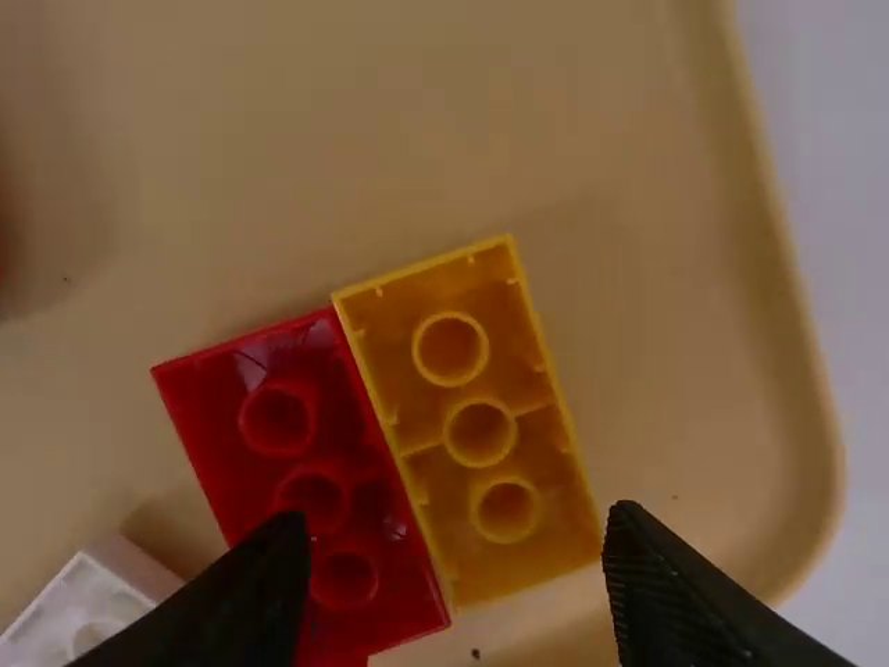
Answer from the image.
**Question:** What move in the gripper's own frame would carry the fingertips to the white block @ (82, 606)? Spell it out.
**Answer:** left eight centimetres / down two centimetres / forward zero centimetres

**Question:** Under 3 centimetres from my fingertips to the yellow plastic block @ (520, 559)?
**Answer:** yes

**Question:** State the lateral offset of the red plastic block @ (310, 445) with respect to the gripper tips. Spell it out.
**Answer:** left three centimetres

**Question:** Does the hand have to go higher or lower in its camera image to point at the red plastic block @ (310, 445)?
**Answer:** up

